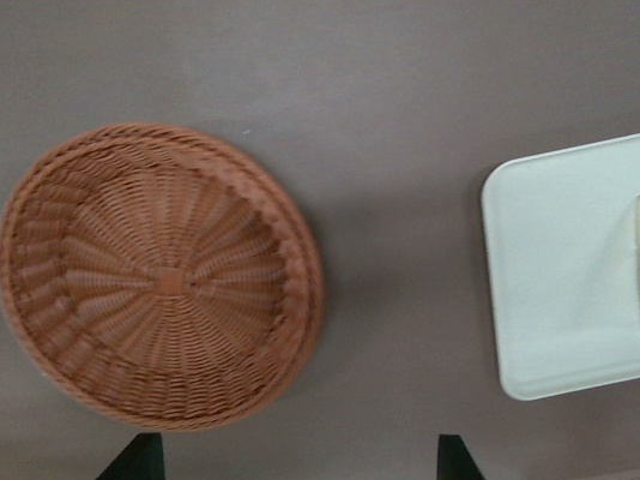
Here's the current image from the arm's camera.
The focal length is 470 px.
1. Depth estimate for the tray at (557, 208), please.
(A) 21.7 cm
(B) 4.8 cm
(C) 46.2 cm
(D) 10.2 cm
(C) 46.2 cm
2. I'm wondering whether the basket at (161, 273) is less wide than 10 cm.
(A) Yes
(B) No
(B) No
3. How far is the basket at (161, 273) from where the picture was taken?
(A) 28.9 cm
(B) 45.5 cm
(B) 45.5 cm
4. I want to know how far the basket at (161, 273) is from the tray at (557, 208).
(A) 39.8 cm
(B) 78.2 cm
(A) 39.8 cm
